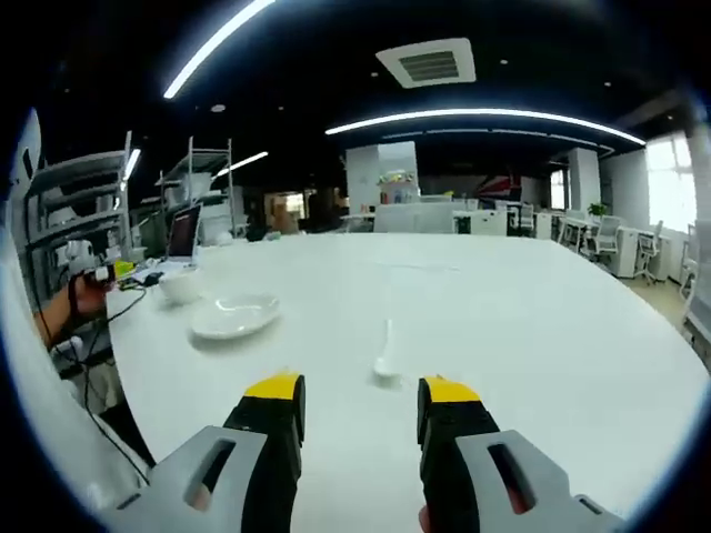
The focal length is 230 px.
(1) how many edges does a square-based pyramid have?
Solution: eight edges
(2) is the white spoon located at (386, 353) nearer to camera compared to the spot at (553, 265)
Solution: Yes
(3) How much distance separates the camera from the saucer located at (233, 315) in meters?
Solution: Around 0.340 m.
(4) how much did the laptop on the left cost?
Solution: Can't tell the laptop's price from a photo.
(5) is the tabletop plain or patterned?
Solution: plain white
(6) If I drew a straight line from the spot at (406, 301) to the saucer located at (233, 315), how long would it be in meters?
Solution: Approximately 0.282 m.
(7) Find the distance between the spot at (406, 301) and the camera. [meters]
Solution: About 0.365 m from the camera.
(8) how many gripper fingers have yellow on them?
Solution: two
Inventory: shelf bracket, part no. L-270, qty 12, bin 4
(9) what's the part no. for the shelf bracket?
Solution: The shelf bracket's part number is L-270.
